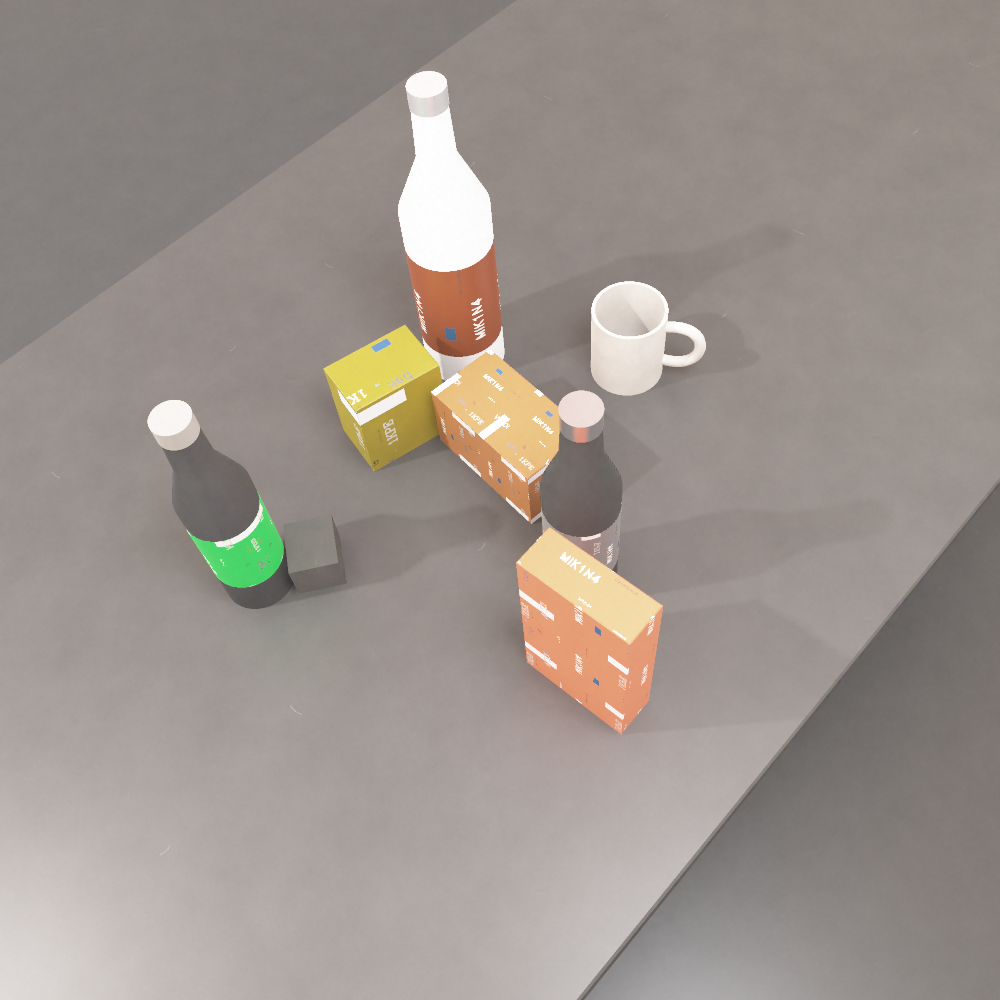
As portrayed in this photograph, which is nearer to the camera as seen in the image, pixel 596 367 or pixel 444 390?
pixel 444 390

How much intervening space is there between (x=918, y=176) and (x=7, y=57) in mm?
2134

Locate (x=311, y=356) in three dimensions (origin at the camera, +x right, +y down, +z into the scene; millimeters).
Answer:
(-185, -140, 1018)

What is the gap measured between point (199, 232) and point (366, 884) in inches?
28.06

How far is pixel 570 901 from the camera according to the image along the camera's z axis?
736 mm

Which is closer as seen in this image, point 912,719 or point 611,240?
point 611,240

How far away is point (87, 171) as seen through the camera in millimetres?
2150

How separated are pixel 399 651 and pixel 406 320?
0.356 meters

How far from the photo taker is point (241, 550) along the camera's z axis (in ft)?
2.611

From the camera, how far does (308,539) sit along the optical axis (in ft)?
2.836

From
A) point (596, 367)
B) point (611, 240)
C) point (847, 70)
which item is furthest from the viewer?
point (847, 70)

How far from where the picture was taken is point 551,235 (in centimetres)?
108.3

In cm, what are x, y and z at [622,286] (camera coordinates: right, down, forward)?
(11.0, -19.2, 93.6)

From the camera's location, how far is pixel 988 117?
1133 mm

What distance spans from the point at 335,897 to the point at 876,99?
0.999m

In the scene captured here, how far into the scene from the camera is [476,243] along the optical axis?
2.778 feet

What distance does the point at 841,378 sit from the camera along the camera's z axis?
3.154ft

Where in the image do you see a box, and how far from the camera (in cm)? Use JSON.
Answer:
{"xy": [386, 396], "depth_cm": 87.2}
